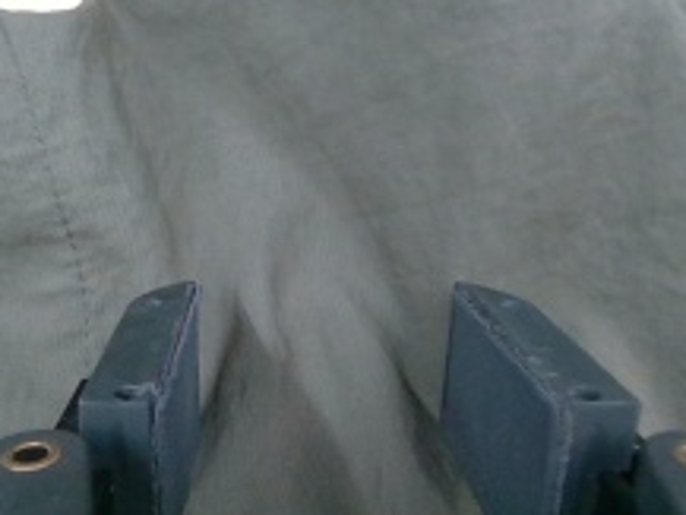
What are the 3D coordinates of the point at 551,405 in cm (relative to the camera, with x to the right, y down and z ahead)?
(2.2, 1.6, 7.4)

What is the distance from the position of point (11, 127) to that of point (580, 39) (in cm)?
12.9

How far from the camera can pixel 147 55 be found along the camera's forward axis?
0.17 m

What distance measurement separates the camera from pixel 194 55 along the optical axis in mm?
168

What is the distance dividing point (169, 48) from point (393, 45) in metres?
0.05

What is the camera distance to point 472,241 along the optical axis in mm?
138

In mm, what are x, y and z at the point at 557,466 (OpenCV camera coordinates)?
(22, 22, 73)

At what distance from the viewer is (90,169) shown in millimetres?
150

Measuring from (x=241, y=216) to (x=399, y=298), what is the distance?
0.04 m

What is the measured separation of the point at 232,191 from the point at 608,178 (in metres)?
0.08

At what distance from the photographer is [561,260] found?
0.448ft

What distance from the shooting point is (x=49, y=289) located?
13.0 cm

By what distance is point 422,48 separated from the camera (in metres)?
0.16

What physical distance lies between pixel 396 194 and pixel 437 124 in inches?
0.77

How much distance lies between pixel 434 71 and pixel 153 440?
0.377 ft

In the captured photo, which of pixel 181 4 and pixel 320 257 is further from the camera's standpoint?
pixel 181 4

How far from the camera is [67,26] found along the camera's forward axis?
17.0cm

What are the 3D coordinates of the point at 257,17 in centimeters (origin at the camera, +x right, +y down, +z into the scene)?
(-2.1, -5.9, 17.0)

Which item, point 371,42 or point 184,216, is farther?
point 371,42

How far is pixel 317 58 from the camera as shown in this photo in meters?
0.17
